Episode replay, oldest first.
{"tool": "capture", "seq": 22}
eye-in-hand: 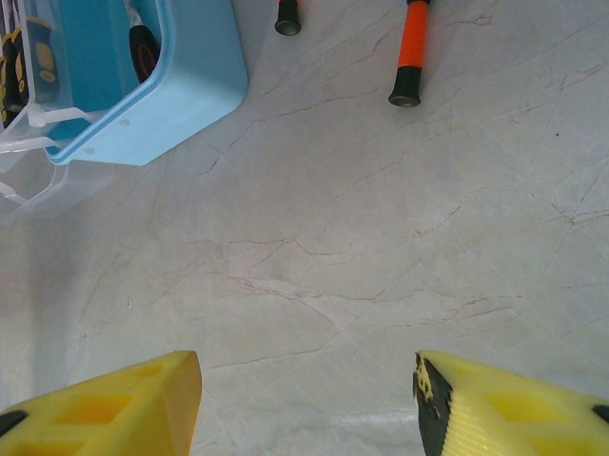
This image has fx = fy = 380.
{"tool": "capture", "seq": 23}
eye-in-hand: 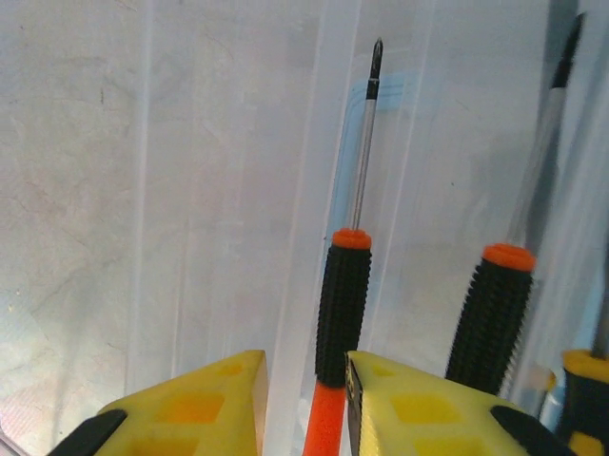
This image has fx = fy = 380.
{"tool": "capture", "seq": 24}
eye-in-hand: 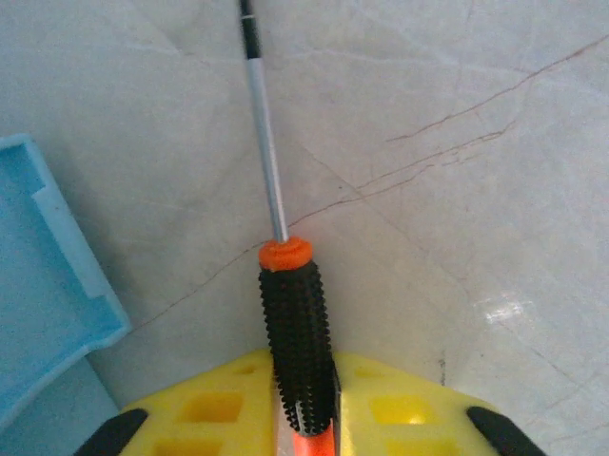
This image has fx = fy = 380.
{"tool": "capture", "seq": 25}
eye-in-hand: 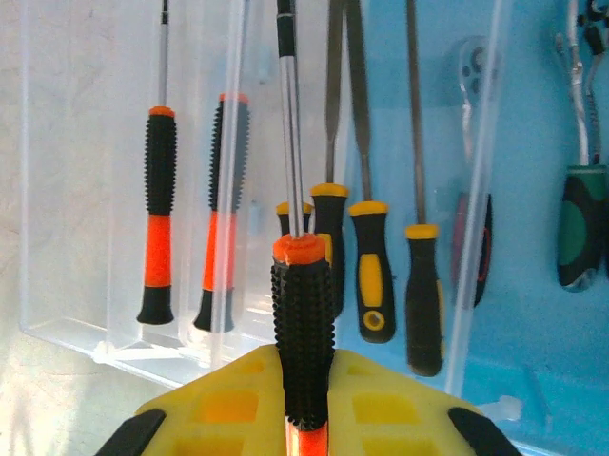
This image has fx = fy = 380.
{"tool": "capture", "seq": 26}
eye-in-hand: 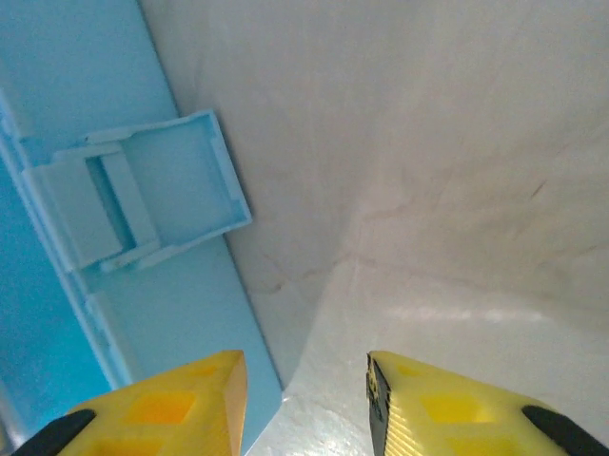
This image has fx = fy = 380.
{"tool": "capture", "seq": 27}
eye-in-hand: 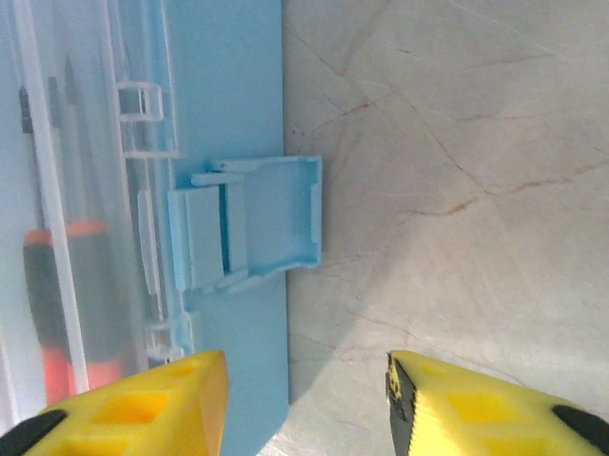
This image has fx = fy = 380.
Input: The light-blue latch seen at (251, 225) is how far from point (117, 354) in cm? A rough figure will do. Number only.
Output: 6
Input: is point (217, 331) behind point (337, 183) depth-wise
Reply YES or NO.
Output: NO.
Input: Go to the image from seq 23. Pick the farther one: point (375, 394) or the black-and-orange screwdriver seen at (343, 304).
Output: black-and-orange screwdriver seen at (343, 304)
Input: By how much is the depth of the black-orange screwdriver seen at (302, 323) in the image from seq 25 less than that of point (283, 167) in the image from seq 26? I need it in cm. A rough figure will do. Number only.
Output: 6
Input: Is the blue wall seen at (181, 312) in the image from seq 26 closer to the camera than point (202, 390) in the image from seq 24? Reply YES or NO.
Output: NO.
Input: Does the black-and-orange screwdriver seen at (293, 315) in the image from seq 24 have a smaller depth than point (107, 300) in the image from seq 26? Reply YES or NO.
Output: YES.
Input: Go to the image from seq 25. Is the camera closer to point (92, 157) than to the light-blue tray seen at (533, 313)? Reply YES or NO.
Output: NO.
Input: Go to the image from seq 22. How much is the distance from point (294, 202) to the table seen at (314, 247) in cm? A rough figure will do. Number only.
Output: 3
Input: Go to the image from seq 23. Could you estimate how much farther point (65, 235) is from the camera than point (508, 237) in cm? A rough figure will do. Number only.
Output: 19
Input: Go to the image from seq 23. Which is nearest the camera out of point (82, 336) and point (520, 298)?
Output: point (520, 298)
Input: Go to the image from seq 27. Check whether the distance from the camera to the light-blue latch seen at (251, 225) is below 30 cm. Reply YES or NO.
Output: YES.
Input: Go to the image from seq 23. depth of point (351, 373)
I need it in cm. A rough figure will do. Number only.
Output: 8
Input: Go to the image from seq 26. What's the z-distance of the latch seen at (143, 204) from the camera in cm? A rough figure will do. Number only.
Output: 13
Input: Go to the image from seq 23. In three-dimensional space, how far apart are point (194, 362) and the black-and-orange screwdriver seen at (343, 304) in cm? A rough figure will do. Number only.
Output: 24
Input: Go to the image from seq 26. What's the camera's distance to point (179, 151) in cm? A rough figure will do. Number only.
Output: 14
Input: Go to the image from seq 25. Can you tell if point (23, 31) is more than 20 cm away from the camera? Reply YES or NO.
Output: YES.
